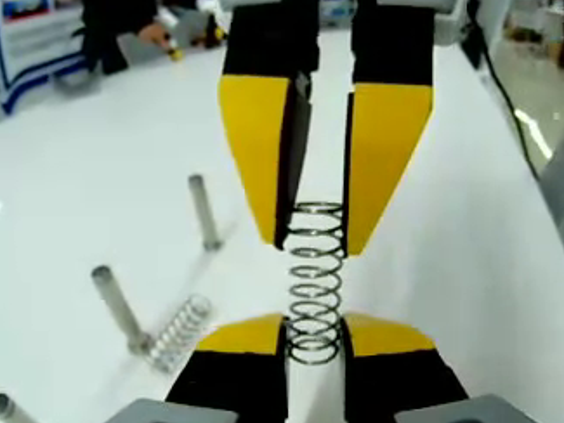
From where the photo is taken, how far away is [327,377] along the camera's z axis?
172 mm

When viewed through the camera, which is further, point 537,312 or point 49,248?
point 49,248

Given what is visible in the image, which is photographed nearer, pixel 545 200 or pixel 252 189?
pixel 252 189

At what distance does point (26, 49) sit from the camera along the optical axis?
1.69 metres

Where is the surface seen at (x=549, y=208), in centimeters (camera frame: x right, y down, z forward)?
(23.8, 0.9, 26.9)

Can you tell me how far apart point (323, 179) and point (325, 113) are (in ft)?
0.65

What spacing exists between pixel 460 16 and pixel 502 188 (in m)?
0.25

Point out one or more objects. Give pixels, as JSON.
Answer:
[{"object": "spring", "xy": [313, 281]}]

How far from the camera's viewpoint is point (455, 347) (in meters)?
0.17

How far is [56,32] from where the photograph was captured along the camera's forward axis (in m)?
1.85

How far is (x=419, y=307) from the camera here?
19.9 centimetres

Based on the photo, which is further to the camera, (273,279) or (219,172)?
(219,172)

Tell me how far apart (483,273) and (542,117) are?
2596 millimetres

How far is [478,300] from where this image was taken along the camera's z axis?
0.19 meters

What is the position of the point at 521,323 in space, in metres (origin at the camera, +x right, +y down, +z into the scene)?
(0.131, 0.070, 0.170)

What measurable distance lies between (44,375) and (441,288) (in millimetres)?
247

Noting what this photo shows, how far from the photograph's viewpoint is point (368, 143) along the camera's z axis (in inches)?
3.43

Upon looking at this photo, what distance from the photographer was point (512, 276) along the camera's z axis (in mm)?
201
